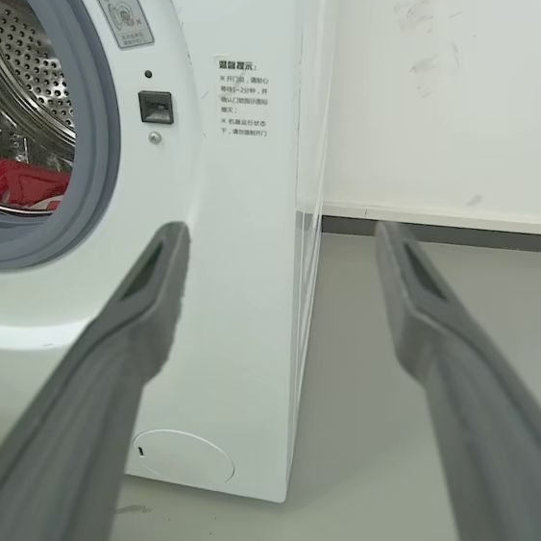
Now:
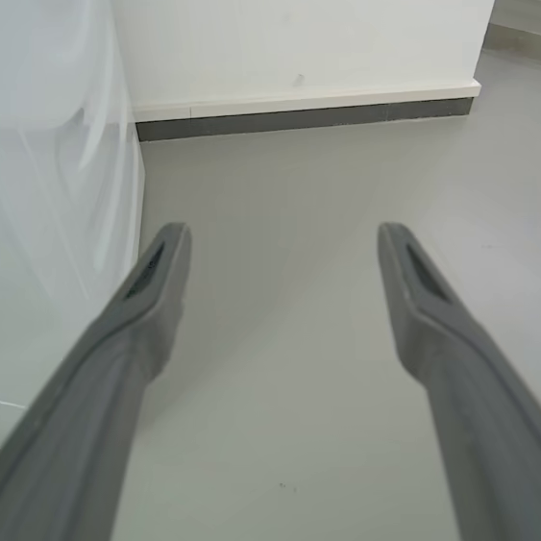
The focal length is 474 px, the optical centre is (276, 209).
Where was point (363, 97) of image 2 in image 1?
[540, 227]
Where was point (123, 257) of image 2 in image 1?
[306, 336]
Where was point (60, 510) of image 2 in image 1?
on the gripper
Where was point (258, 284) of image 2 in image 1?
[419, 392]
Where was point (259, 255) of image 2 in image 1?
hidden
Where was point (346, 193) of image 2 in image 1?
[514, 319]
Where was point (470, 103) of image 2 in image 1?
out of view
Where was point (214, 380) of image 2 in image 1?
[371, 474]
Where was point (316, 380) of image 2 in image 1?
hidden
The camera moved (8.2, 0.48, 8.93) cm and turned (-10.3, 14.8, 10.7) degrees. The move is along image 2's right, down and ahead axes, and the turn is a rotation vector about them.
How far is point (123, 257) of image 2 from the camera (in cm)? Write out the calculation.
Same point in image 1: (306, 336)
Lens distortion: small
With the camera's turn undone = (306, 336) rotated by (10.3, -14.8, -10.7) degrees = (199, 253)
Shift in x = 199 − 123 = 76 px
Pixels from centre = 199 − 276 = -77 px
Depth = (focal length × move right − pixels from centre × move ahead) ÷ shift = (474 × 8.2 − (-77) × 8.93) ÷ 76 = (3886.8 − (-687.61)) ÷ 76 = 4574.41 ÷ 76 = 60.2 cm
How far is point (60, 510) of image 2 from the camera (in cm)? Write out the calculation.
Same point in image 1: it moves with the camera, so can't triangulate
Depth by eye ≈ 5.5 cm
